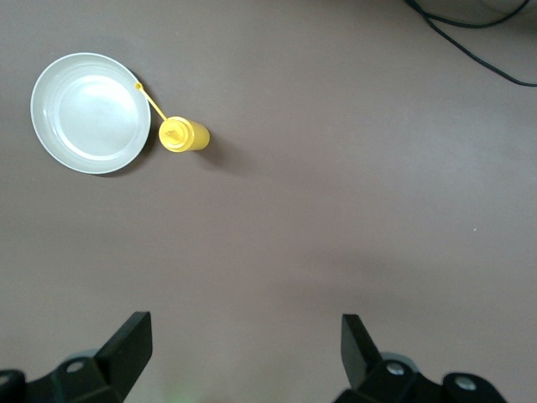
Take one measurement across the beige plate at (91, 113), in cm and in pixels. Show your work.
Real span ≈ 19.9 cm
Edges: (62, 57), (116, 169)
Span in pixels = √((116 - 62)² + (169 - 57)²) = 124 px
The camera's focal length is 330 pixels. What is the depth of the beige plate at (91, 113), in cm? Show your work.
Distance = focal length · real span / span in pixels = 330 · 19.9 / 124 = 53.0 cm
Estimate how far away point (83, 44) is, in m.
0.548
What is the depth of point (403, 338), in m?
0.648
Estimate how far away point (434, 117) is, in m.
0.582
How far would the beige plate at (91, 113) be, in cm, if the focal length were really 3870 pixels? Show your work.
Distance = focal length · real span / span in pixels = 3870 · 19.9 / 124 = 621.1 cm
